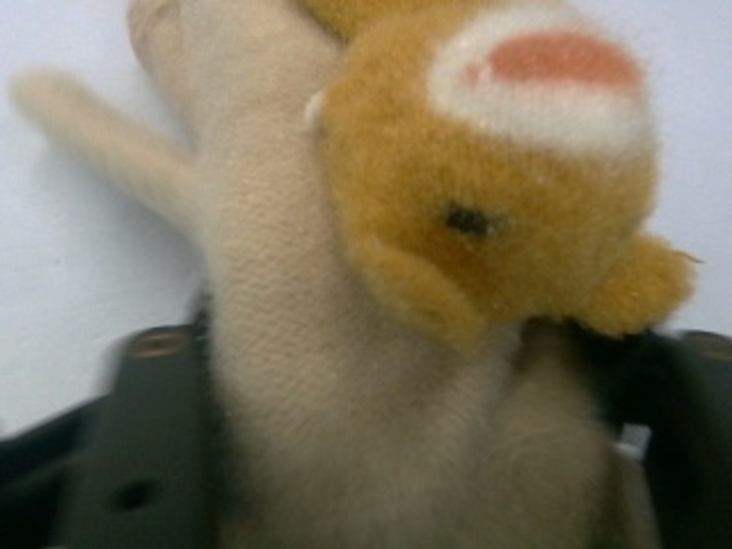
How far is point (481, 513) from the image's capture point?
0.079m

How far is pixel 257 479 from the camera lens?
0.255ft

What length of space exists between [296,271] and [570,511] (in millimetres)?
58

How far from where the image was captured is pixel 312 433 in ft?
0.254

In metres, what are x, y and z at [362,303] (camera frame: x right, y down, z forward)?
(-0.001, 0.005, 0.080)

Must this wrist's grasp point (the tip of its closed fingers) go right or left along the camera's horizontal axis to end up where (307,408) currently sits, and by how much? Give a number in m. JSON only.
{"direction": "left", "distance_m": 0.021}

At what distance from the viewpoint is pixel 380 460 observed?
0.079 meters

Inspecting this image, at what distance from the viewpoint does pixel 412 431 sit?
80mm

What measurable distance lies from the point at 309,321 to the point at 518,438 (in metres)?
0.039

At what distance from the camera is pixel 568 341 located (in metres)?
0.089

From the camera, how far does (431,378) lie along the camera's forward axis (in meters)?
0.081

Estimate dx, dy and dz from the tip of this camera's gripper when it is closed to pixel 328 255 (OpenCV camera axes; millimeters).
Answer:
(-18, -5, -30)

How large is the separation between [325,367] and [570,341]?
44mm

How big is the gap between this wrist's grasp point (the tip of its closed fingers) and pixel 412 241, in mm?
38

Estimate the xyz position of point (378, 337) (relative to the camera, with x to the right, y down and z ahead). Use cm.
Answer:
(0.2, 1.0, 8.0)

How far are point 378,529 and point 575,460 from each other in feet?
0.109

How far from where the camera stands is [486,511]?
0.079 m

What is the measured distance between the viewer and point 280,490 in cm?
7.8

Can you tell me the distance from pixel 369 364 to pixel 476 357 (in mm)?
18

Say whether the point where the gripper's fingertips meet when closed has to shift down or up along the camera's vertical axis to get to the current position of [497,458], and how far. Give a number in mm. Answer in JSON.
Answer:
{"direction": "down", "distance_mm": 28}

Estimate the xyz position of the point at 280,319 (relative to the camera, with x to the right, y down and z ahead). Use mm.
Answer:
(-14, 7, 81)
